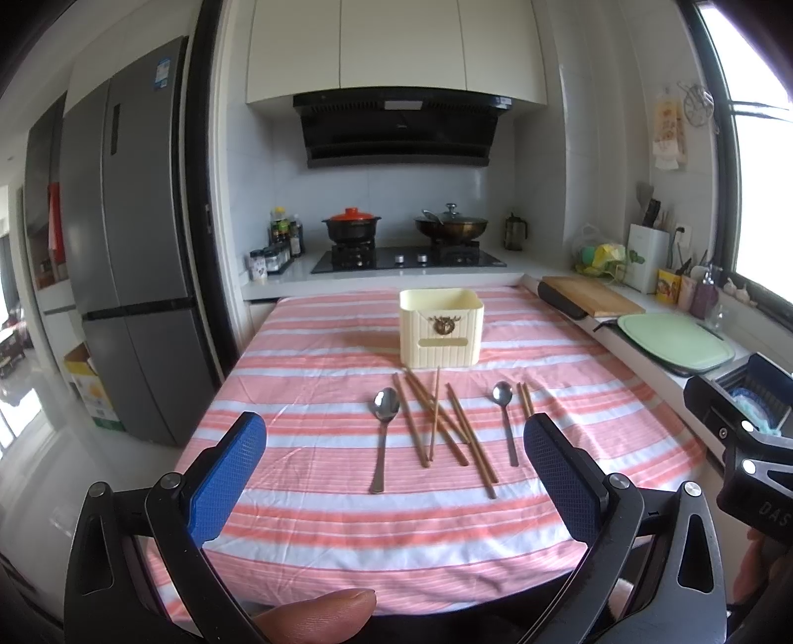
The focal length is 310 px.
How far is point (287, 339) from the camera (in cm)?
71.1
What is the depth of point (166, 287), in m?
0.878
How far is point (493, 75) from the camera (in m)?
0.869
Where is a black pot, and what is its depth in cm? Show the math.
Position in the image: (342, 231)
Edges: (328, 232), (375, 229)
Span in pixels = √((375 − 328)² + (232 − 229)²) = 47 px
Physical span ≈ 19.3 cm
Distance = focal length × physical span / span in pixels = 310 × 19.3 / 47 = 127.3 cm
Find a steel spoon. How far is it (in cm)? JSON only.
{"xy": [386, 401], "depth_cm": 48.1}
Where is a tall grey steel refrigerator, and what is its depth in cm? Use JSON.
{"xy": [147, 338], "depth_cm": 95.0}
